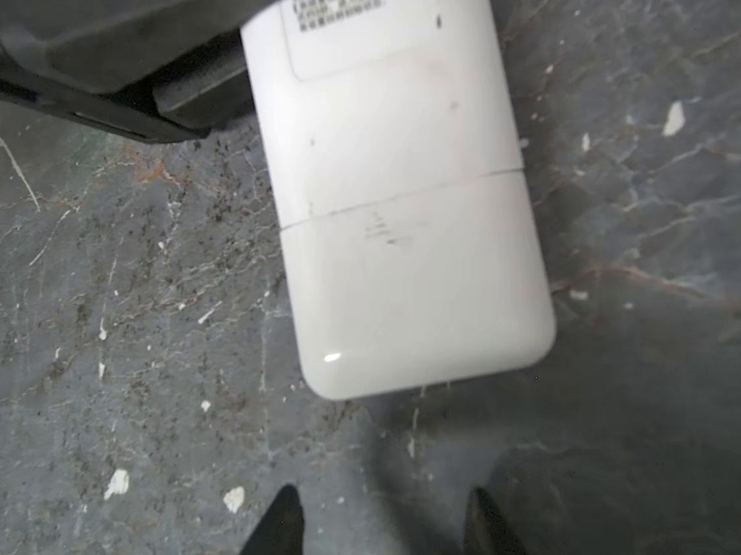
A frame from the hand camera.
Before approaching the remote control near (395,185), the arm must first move 0 centimeters right and 6 centimeters up.
